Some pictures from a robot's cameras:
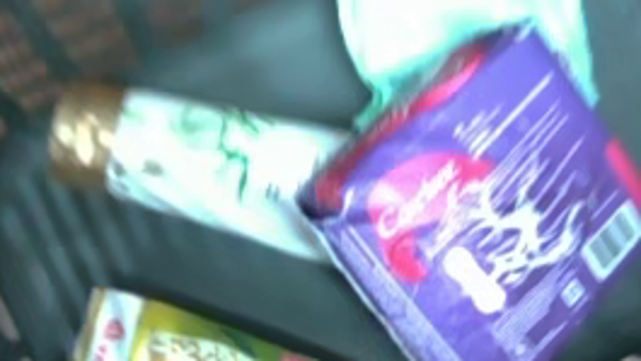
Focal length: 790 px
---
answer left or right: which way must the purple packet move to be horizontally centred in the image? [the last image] left
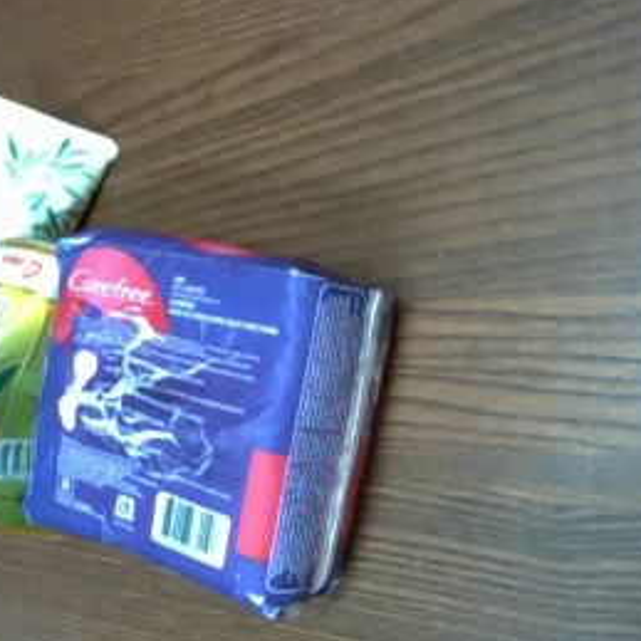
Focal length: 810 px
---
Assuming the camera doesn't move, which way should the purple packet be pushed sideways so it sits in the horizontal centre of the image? right
